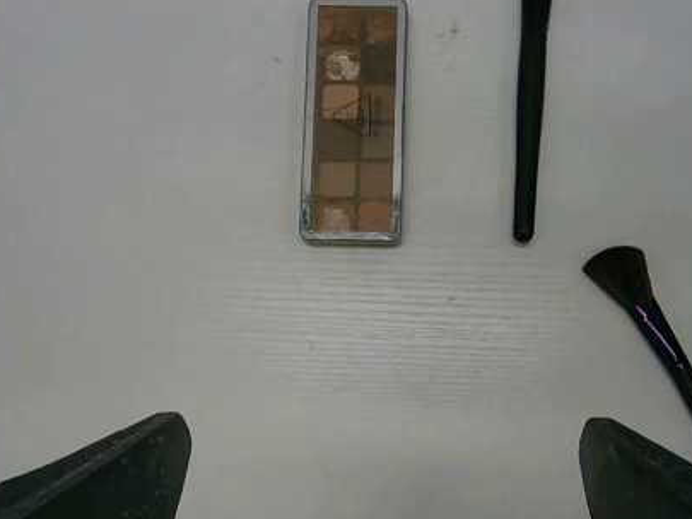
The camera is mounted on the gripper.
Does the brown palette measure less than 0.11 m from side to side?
Yes
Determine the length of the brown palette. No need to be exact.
0.13 m
